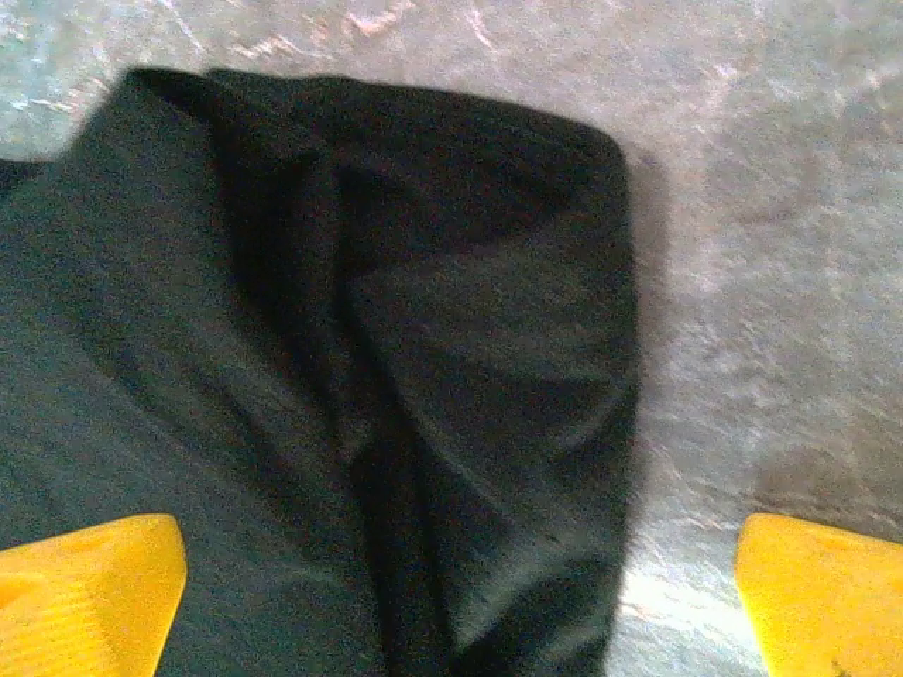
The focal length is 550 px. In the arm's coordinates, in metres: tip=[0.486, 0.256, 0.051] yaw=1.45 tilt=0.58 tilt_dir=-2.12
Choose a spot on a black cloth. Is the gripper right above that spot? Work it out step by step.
Black cloth: pixel (318, 316)
Where the gripper would land: (478, 522)
Offset right in the image: about -0.027 m
Offset up in the image: about 0.037 m
Image right, in the arm's axes = (cos(yaw), sin(yaw)) = (cos(1.45), sin(1.45)) = (0.121, 0.993)
Image up, in the arm's axes = (-sin(yaw), cos(yaw)) = (-0.993, 0.121)
Move = offset right * image right + offset up * image up = -0.027 * (0.121, 0.993) + 0.037 * (-0.993, 0.121) = (-0.040, -0.022) m
Goal = tip + move = (0.486, 0.256) + (-0.040, -0.022) = (0.446, 0.234) m
Distance to move = sqrt((-0.040)^2 + (-0.022)^2) = 0.046 m
Lined up (within 0.02 m)? 0.046 >= 0.02, so no
